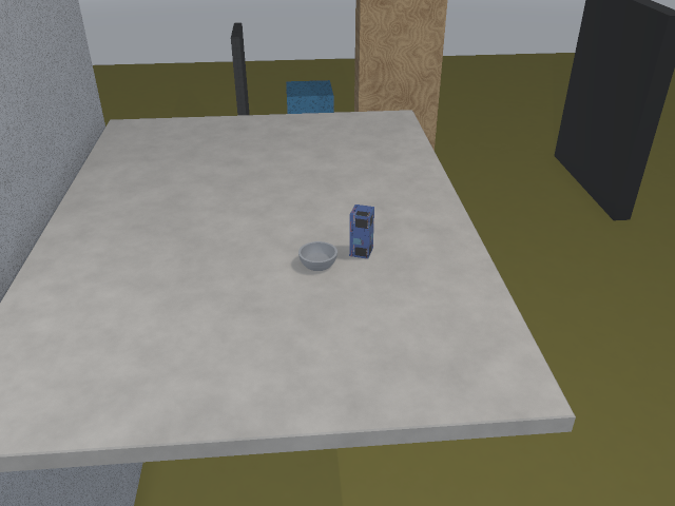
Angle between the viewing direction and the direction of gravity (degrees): 57 deg
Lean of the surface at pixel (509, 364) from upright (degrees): 90 deg
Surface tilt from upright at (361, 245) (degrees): 0 deg
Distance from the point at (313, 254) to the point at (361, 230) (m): 0.093 meters
